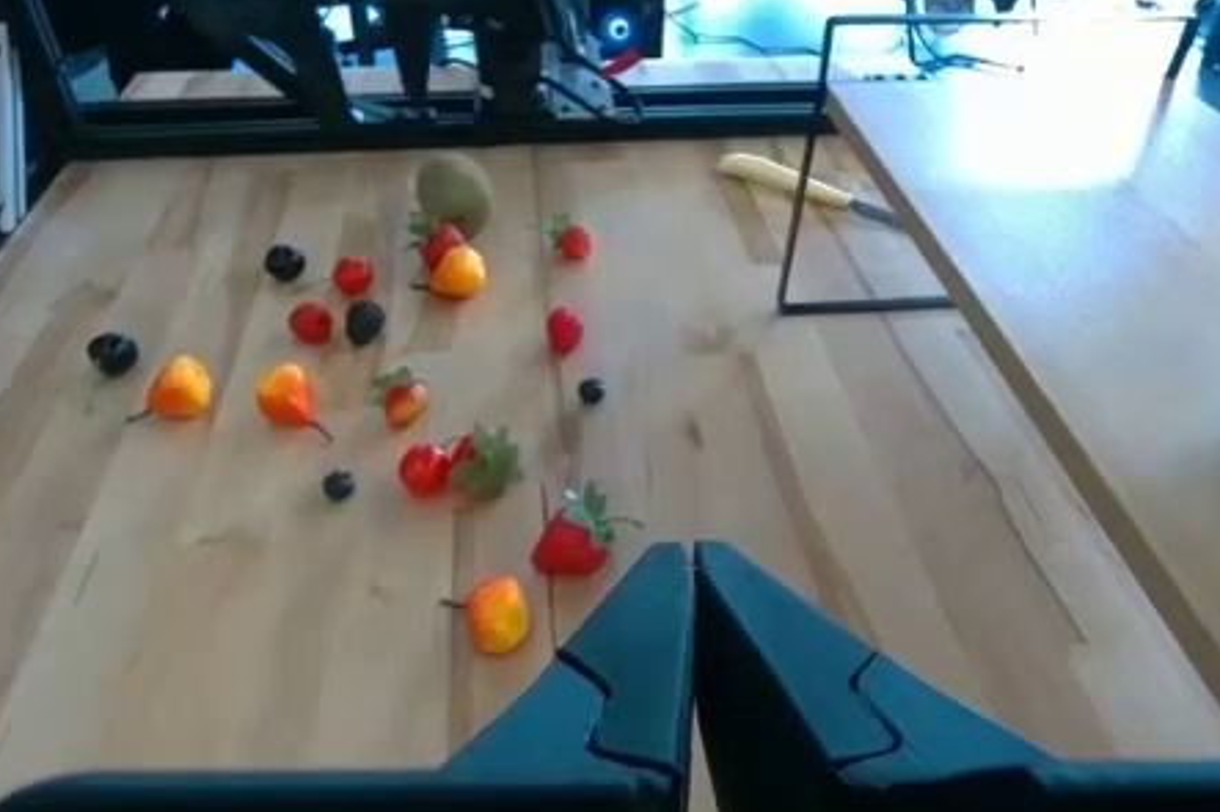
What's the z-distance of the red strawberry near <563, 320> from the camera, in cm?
52.9
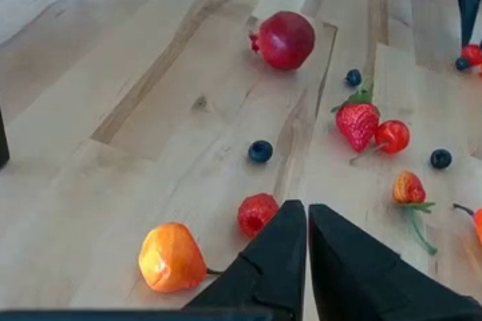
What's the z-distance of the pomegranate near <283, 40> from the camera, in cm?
36.1
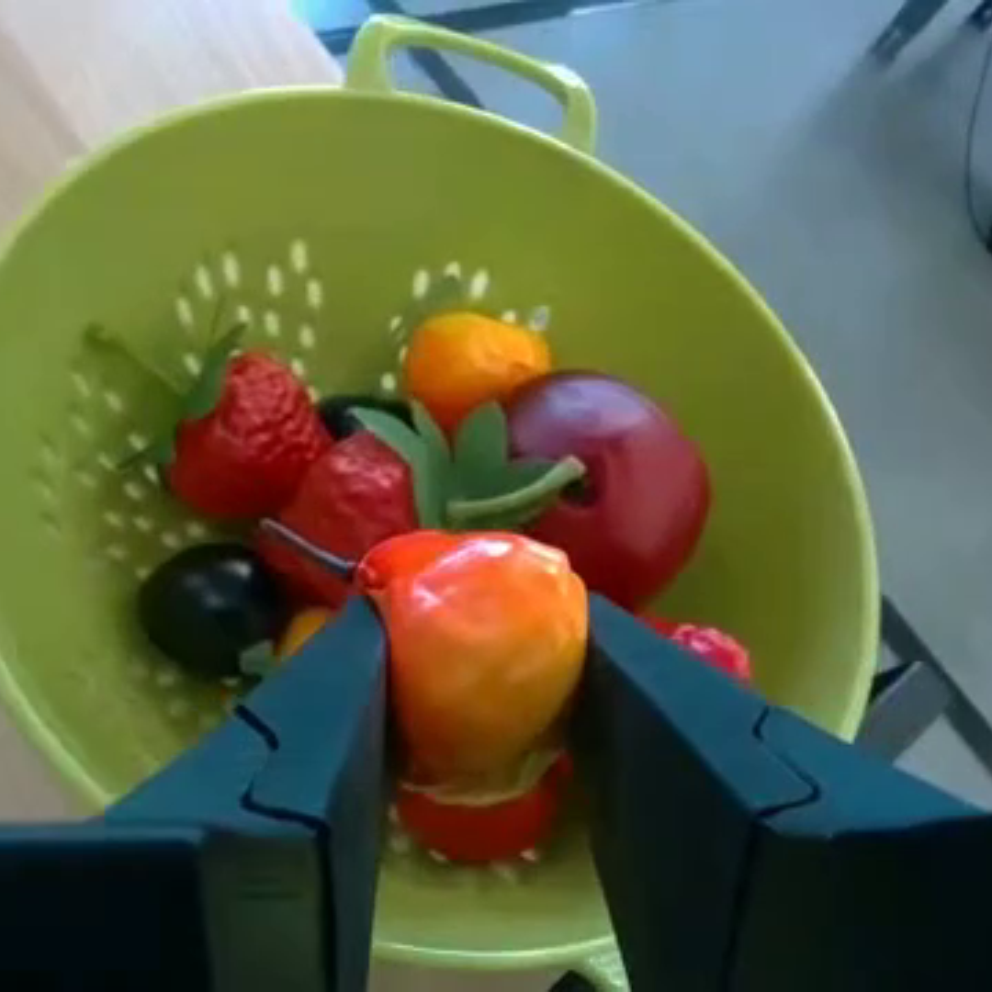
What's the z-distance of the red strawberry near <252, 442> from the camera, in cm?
16.2
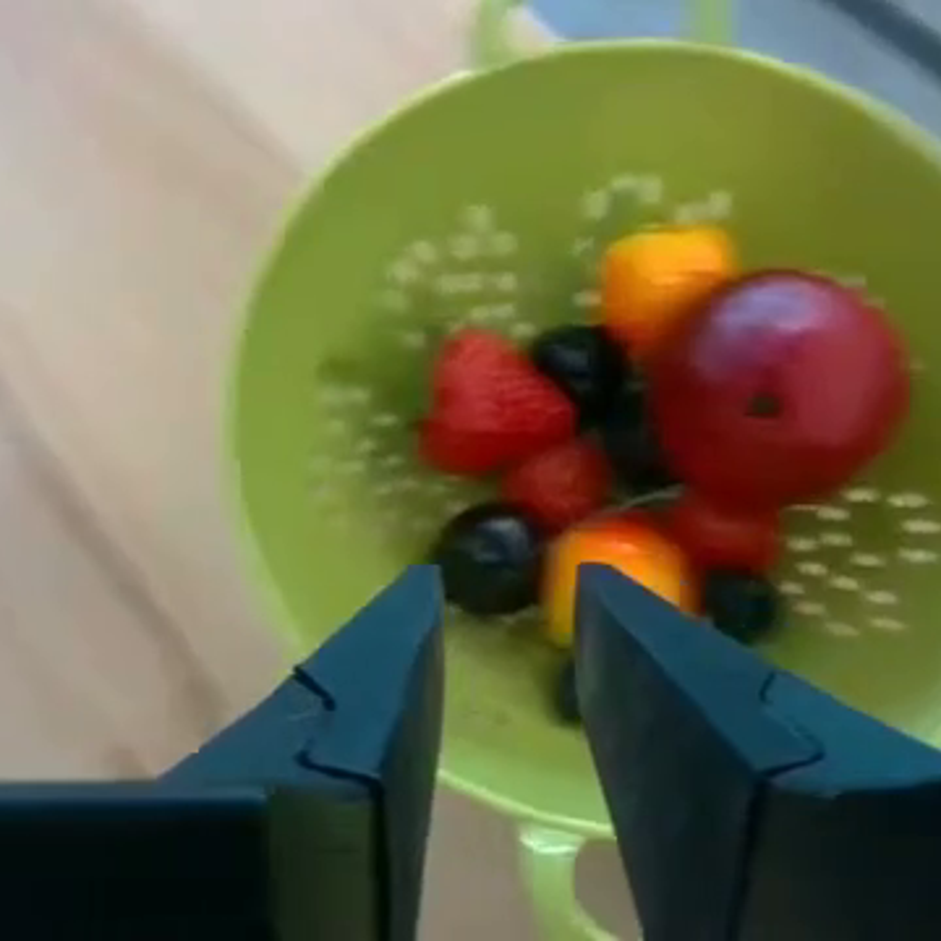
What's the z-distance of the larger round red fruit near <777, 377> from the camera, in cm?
15.2
